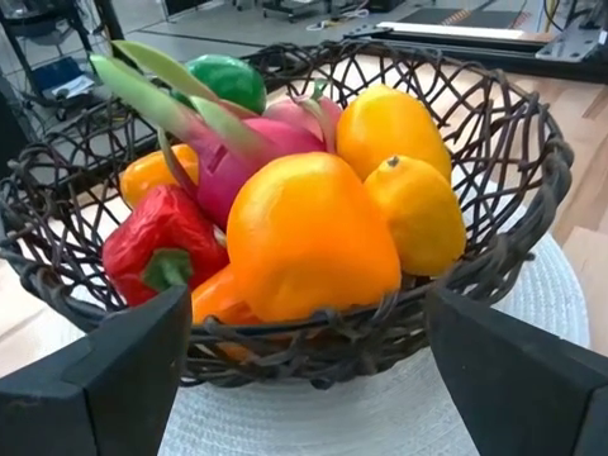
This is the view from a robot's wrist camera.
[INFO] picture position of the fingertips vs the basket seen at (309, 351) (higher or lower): higher
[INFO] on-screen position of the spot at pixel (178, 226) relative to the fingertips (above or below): above
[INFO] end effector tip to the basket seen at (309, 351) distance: 4.8 cm
